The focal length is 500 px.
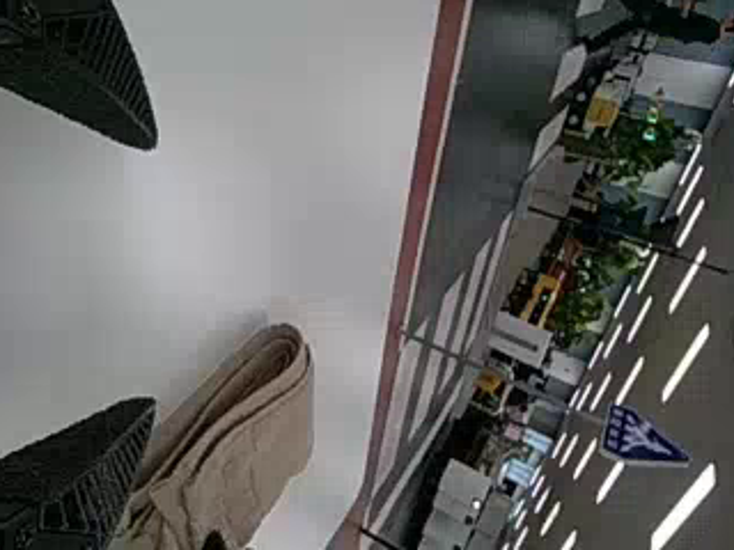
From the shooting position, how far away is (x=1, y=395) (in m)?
0.230

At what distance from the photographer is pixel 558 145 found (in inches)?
292.45

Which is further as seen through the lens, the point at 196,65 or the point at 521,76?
the point at 521,76

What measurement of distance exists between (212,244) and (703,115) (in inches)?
443.26

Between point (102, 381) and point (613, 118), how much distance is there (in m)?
8.539

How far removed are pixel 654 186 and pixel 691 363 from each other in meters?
4.833

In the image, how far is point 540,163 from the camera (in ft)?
21.498

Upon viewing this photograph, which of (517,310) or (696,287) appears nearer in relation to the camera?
(696,287)

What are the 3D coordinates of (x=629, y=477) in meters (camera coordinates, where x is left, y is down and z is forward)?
(-3.051, 2.365, 5.832)

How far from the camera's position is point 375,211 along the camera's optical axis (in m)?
0.548

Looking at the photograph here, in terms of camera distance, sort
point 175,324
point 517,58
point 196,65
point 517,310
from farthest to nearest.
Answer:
1. point 517,310
2. point 517,58
3. point 175,324
4. point 196,65

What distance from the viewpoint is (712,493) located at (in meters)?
4.206

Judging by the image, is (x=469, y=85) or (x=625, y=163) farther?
(x=625, y=163)

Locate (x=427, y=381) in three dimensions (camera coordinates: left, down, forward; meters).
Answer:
(-0.633, 1.121, 5.253)

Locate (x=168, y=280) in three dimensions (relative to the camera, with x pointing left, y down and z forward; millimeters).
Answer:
(123, 4, 304)

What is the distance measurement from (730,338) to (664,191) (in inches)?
202.72

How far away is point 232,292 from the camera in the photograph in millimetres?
368

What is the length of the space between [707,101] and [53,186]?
11.446 m

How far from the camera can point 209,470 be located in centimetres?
36.1

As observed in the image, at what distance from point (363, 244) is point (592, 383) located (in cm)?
1080.7

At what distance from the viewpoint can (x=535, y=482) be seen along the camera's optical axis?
9.081 meters

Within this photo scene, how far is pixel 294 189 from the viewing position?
0.391 m

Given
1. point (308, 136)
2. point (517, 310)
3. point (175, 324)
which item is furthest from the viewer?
point (517, 310)
